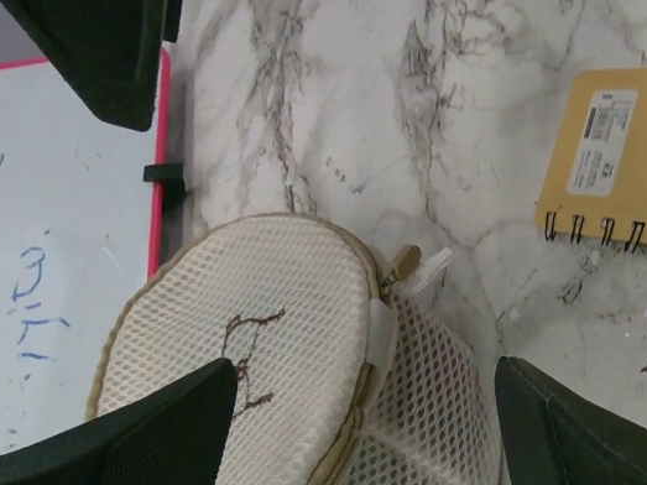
Query: If the whiteboard at column 12, row 204 were moved to the right, would it end up farther from the gripper? Yes or no?
Result: no
Query: On the screen, which way vertically is the whiteboard at column 12, row 204 from the laundry bag at column 387, row 473? Up or down?
Result: up
Query: On the image's horizontal axis, does the laundry bag at column 387, row 473 fall left or right of the whiteboard at column 12, row 204?
Result: right
Query: Suppose the laundry bag at column 387, row 473 doesn't move. Would the whiteboard at column 12, row 204 have to travel farther from the camera or closer to the camera to reach it?
Result: closer
